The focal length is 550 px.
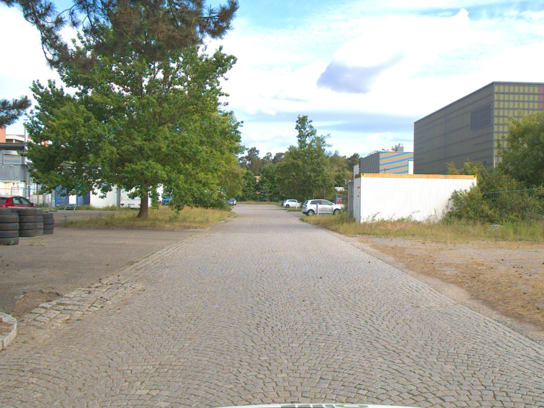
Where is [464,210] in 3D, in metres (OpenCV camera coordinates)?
(9.87, 0.30, 27.78)

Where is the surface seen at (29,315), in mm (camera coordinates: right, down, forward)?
(-3116, 1372, 7219)

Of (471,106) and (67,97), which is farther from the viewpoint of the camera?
(471,106)

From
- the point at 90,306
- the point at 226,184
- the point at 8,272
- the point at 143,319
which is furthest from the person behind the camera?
the point at 226,184

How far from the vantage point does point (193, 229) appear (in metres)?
27.8

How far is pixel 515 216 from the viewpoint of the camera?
26.3 m

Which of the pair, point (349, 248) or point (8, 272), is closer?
point (8, 272)

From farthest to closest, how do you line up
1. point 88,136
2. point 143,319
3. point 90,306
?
point 88,136 > point 90,306 > point 143,319

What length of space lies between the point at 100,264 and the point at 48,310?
544 cm

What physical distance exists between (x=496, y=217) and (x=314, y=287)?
65.4ft

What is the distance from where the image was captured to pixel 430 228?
83.4 ft

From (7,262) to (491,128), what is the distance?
38.7 metres

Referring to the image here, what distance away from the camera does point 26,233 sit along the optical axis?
68.8 feet

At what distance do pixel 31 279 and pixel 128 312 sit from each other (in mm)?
3516

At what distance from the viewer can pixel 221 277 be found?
10901mm

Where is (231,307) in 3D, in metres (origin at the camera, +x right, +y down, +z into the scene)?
(-0.57, 1.41, 7.83)

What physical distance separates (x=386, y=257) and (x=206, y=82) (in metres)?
17.3

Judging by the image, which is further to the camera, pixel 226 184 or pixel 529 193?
pixel 226 184

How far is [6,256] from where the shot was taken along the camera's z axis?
13958 mm

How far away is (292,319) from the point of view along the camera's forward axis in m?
7.29

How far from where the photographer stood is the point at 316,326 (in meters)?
6.76

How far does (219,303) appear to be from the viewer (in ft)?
27.4

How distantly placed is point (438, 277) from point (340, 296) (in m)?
3.13
